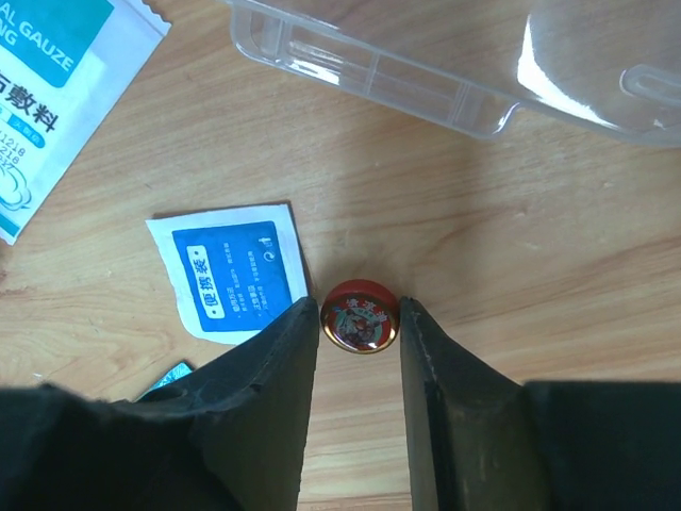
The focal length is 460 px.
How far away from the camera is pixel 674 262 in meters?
0.123

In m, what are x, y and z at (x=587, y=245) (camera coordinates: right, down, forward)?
(0.072, -0.003, 0.127)

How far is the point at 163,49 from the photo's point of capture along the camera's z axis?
0.415 ft

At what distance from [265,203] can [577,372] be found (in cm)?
11.6

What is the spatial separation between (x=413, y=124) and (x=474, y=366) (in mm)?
67

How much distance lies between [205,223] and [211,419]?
10.0cm

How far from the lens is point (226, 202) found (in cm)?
14.5

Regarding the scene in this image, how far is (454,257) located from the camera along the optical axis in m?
0.137

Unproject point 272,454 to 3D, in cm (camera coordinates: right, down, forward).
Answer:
(-1.2, 3.7, 8.7)

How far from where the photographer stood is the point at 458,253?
137 millimetres

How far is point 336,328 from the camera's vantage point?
147 mm

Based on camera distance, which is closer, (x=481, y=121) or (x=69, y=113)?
(x=481, y=121)

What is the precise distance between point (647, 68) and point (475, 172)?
0.157 feet

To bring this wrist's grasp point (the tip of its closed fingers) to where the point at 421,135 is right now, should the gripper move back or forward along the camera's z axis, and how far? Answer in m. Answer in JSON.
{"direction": "back", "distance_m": 0.027}

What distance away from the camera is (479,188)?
0.126 meters

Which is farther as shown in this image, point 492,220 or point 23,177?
point 23,177

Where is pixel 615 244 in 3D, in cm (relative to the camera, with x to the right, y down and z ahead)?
(7.9, -0.3, 12.5)

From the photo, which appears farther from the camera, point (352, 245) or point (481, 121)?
point (352, 245)

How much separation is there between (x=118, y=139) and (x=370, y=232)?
81mm

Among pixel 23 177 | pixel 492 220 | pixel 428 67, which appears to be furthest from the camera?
pixel 23 177

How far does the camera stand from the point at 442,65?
0.113m

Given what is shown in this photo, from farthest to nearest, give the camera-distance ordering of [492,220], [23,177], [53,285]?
[53,285]
[23,177]
[492,220]

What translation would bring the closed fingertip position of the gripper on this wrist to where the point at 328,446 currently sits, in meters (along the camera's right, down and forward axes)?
(-0.010, 0.062, 0.040)

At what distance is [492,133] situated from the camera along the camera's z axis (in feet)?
0.388

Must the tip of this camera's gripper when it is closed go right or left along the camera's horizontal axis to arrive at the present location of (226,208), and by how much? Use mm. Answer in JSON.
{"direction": "left", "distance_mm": 41}

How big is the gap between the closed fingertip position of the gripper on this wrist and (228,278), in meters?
0.044

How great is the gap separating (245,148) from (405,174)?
47mm
